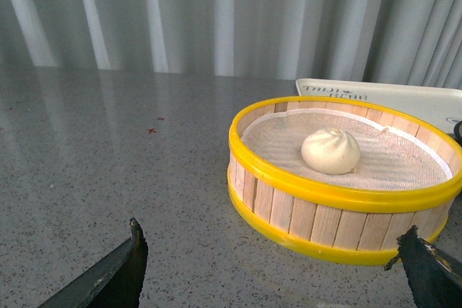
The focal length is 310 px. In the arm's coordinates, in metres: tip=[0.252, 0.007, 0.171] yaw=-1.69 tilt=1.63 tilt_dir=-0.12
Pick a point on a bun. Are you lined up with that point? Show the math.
Bun: at (331, 150)
Where the gripper would land if lowered vertically: below the picture
Error right in the picture ≈ 0.075 m
Error up in the picture ≈ 0.188 m
Picture right, in the arm's axes = (cos(yaw), sin(yaw)) = (cos(-1.69), sin(-1.69)) = (-0.119, -0.993)
Picture up, in the arm's axes = (-sin(yaw), cos(yaw)) = (0.993, -0.119)
Move = error right * picture right + error up * picture up = 0.075 * (-0.119, -0.993) + 0.188 * (0.993, -0.119) = (0.178, -0.097) m
Goal = tip + move = (0.252, 0.007) + (0.178, -0.097) = (0.430, -0.090) m
Distance to move = sqrt(0.178^2 + (-0.097)^2) = 0.203 m
Lined up (within 0.02 m)? 0.203 >= 0.02, so no
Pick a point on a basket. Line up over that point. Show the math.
Basket: at (343, 221)
Where the gripper would land if lowered vertically: below the picture
Error right in the picture ≈ 0.064 m
Error up in the picture ≈ 0.099 m
Picture right, in the arm's axes = (cos(yaw), sin(yaw)) = (cos(-1.69), sin(-1.69)) = (-0.119, -0.993)
Picture up, in the arm's axes = (-sin(yaw), cos(yaw)) = (0.993, -0.119)
Move = error right * picture right + error up * picture up = 0.064 * (-0.119, -0.993) + 0.099 * (0.993, -0.119) = (0.091, -0.075) m
Goal = tip + move = (0.252, 0.007) + (0.091, -0.075) = (0.343, -0.068) m
Distance to move = sqrt(0.091^2 + (-0.075)^2) = 0.118 m
Lined up before the move (within 0.02 m)? 0.118 >= 0.02, so no
